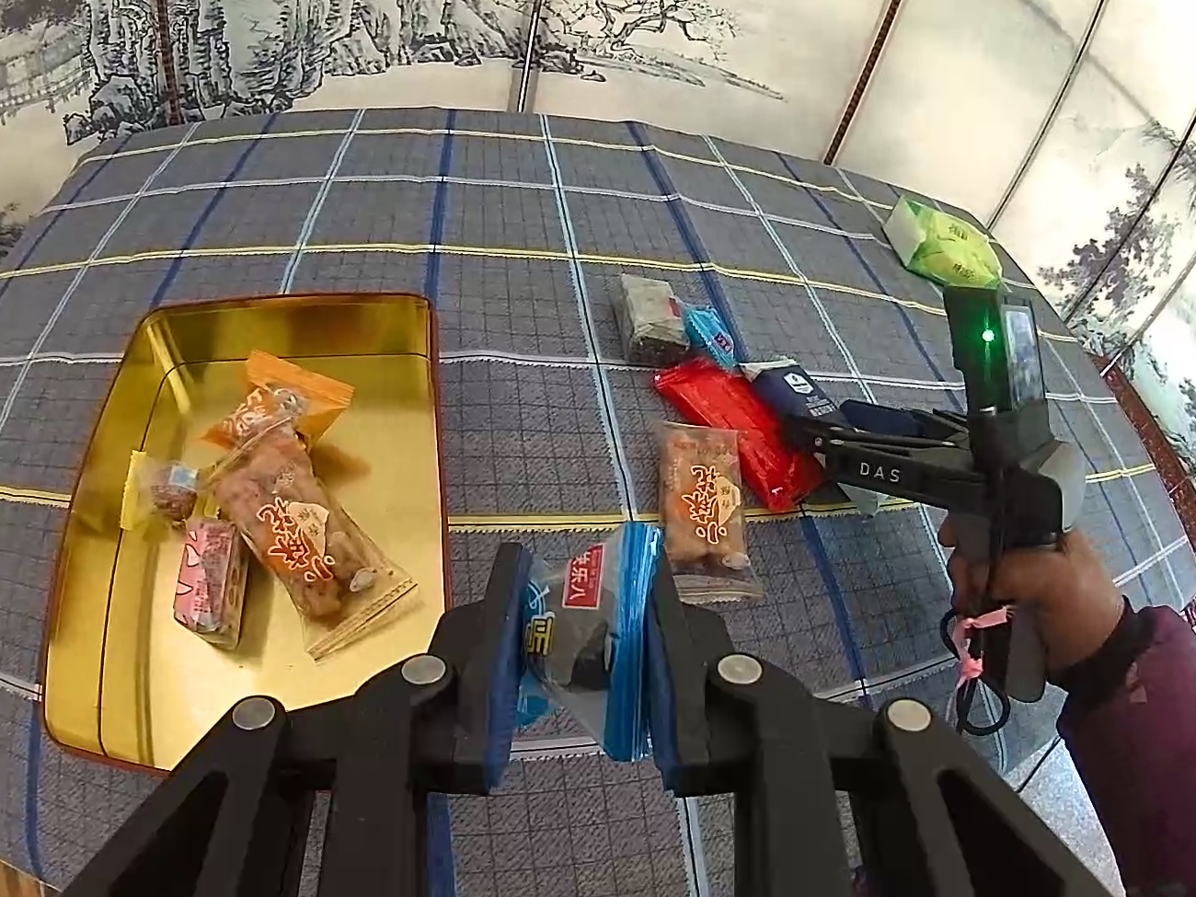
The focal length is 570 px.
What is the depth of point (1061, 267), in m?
1.001
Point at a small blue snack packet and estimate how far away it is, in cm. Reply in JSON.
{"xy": [707, 330], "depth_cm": 33.8}
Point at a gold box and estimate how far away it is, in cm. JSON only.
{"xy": [134, 687], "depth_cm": 17.6}
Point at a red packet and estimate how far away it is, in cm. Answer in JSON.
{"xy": [707, 393], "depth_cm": 33.5}
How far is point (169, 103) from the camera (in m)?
0.522
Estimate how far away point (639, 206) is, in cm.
48.3
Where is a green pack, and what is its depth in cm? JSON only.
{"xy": [932, 243], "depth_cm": 50.4}
